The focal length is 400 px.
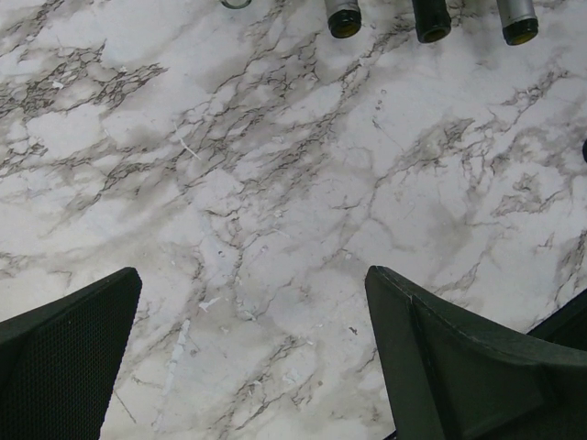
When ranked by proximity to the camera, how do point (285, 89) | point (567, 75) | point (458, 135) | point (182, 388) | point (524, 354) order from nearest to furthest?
point (524, 354) → point (182, 388) → point (285, 89) → point (458, 135) → point (567, 75)

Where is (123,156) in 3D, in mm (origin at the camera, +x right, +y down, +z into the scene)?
(-143, -54, 326)

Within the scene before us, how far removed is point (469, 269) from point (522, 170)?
12.5cm

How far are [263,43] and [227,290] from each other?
231 millimetres

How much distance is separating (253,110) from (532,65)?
319mm

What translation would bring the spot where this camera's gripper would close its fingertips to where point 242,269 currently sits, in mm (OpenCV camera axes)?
(-28, 22, 187)

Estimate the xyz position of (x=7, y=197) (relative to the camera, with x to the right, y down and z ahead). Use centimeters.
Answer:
(-22.6, -1.8, 29.9)

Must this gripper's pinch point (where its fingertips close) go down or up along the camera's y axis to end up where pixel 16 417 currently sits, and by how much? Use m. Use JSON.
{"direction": "down", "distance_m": 0.017}

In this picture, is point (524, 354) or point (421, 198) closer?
point (524, 354)

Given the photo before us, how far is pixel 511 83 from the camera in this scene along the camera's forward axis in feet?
1.436

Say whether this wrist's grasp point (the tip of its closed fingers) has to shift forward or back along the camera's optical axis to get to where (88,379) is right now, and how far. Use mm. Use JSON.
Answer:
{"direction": "back", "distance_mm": 46}

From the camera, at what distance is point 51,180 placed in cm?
30.9

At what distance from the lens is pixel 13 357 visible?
7.1cm

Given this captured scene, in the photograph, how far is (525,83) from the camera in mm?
442

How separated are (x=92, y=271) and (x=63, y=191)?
0.229 ft

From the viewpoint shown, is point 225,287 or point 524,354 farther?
point 225,287

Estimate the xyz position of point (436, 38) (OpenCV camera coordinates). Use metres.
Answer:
(0.133, -0.169, 0.378)

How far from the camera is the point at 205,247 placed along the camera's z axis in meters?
0.331

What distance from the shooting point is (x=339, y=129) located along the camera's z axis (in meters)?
0.379

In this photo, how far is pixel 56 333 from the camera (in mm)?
87

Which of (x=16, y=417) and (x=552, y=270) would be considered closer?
(x=16, y=417)

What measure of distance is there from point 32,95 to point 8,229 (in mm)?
113

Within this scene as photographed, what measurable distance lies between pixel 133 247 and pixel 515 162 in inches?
15.08

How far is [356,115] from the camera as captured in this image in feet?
1.265

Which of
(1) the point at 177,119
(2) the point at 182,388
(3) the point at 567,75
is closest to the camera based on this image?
(2) the point at 182,388

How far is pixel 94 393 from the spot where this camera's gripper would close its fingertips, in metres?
0.064

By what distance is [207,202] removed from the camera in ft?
1.108
